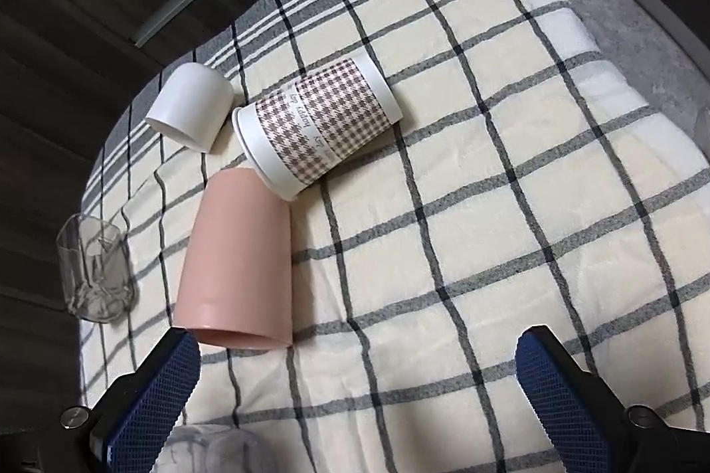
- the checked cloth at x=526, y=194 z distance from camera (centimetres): 21.6
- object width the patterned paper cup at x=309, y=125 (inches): 2.3
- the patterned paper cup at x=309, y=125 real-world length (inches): 3.7
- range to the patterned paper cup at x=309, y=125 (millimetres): 234
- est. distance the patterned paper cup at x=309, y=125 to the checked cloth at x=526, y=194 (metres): 0.130
